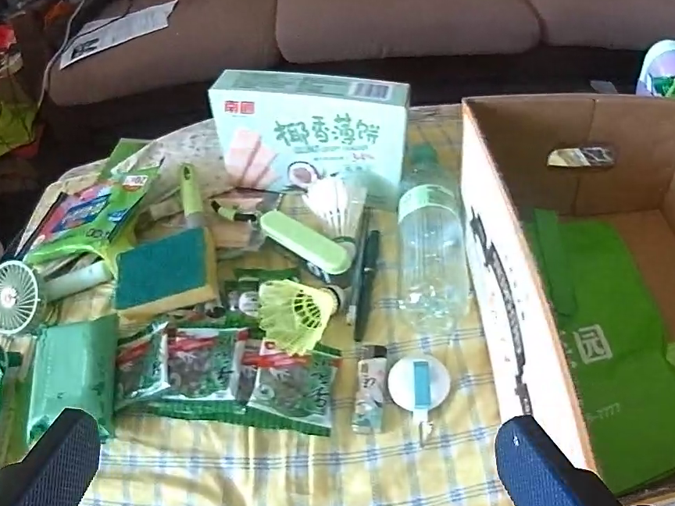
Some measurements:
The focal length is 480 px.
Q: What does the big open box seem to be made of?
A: It looks like it's made of brown cardboard, with a printed white outer side.
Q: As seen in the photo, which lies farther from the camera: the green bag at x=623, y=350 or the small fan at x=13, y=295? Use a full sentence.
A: When the green bag at x=623, y=350 and the small fan at x=13, y=295 are compared by camera distance, the farther is the small fan.
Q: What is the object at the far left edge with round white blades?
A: It's a small handheld fan with a pale green handle.
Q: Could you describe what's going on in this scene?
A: An assortment of mostly green items, including snack packets, shuttlecocks and a bottle, is spread over a yellow plaid cloth beside an open box. A brown sofa sits behind it all, and two dark gripper fingers poke in from the bottom of the view.
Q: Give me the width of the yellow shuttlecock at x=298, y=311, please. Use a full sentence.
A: The physical width of the yellow shuttlecock at x=298, y=311 comes out to 2.4 in.
